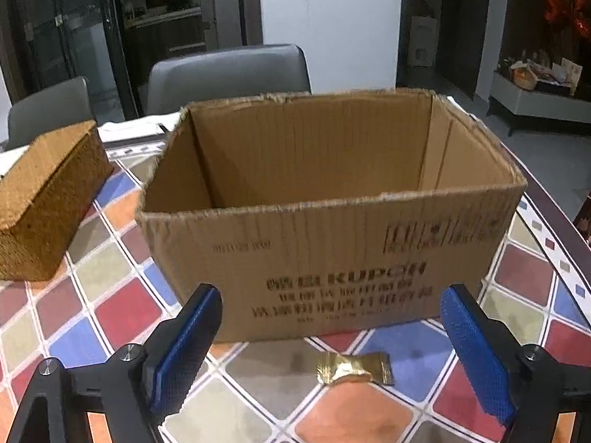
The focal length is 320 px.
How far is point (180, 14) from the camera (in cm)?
255.8
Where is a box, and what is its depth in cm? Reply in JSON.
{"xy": [327, 213], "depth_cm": 15.6}
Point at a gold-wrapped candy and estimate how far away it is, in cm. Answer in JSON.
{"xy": [336, 368], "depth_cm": 22.2}
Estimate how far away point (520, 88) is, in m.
1.833
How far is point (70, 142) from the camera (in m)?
0.347
